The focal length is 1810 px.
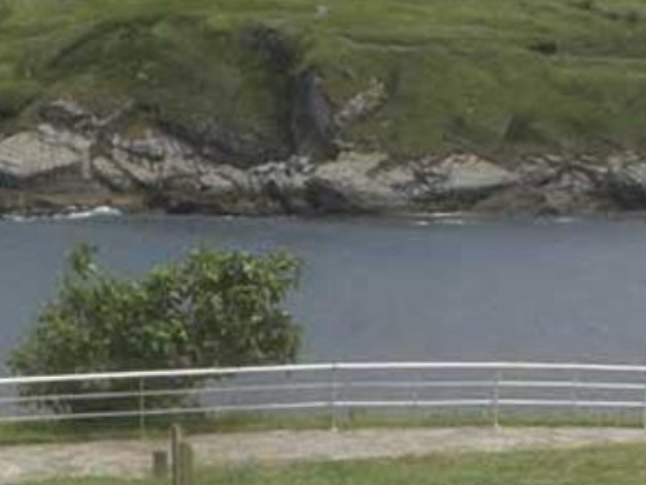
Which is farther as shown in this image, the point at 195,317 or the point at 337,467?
the point at 195,317

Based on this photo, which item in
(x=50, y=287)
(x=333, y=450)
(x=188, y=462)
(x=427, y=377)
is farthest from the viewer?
(x=50, y=287)

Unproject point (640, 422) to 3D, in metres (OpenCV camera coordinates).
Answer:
(4.30, 2.44, 24.34)

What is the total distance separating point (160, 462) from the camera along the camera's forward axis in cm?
1226

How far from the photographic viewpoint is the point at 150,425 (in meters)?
21.9

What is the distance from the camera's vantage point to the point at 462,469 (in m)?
16.6

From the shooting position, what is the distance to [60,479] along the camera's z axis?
17531mm

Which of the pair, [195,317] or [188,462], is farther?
[195,317]

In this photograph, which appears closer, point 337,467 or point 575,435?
point 337,467

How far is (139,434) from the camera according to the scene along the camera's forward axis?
21458 millimetres

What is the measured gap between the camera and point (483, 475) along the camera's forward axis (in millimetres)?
15915

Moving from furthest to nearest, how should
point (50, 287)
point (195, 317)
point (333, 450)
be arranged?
point (50, 287), point (195, 317), point (333, 450)

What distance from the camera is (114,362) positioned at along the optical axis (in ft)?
78.3

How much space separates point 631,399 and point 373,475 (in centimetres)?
2291

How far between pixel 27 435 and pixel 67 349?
9.21 ft

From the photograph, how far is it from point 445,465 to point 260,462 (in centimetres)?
249

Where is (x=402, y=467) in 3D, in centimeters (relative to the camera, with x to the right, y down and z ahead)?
(75, 213, 1708)

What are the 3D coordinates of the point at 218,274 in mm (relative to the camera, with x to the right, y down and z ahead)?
(-1393, 426, 24393)

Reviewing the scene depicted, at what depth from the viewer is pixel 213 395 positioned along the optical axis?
971 inches

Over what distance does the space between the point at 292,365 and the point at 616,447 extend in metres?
6.56

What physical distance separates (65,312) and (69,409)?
2.28m

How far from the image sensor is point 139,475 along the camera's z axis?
17.6 m

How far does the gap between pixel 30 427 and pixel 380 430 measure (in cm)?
421
